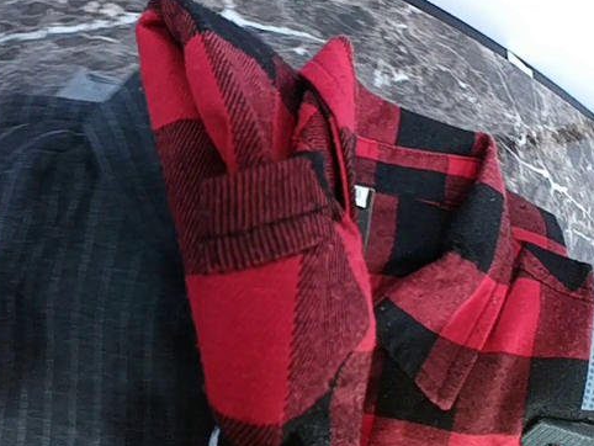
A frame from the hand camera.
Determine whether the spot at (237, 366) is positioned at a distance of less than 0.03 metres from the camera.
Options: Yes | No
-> No
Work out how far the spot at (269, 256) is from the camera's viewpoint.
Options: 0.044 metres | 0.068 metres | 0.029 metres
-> 0.068 metres
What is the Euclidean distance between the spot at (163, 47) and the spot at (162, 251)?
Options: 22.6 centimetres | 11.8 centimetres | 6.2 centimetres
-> 11.8 centimetres
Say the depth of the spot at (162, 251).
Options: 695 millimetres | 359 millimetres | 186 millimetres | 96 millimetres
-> 186 millimetres
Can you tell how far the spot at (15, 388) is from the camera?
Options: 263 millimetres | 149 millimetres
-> 149 millimetres
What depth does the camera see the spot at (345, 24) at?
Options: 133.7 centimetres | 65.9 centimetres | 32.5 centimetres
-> 32.5 centimetres
